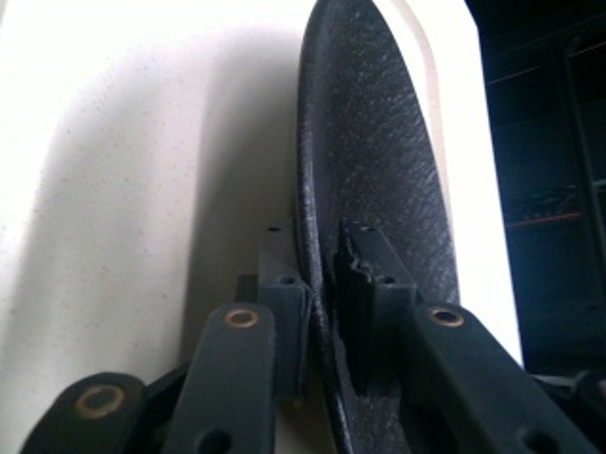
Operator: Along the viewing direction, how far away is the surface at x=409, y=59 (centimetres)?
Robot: About 29.6 cm
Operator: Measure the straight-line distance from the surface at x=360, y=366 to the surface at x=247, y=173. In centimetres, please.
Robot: About 8.2 cm
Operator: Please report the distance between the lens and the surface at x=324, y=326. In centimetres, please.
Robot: About 8.2 cm
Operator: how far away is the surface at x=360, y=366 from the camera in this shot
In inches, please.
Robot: About 3.1 in
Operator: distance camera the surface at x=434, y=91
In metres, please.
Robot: About 0.314 m
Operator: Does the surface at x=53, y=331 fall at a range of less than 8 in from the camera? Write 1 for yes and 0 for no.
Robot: 1
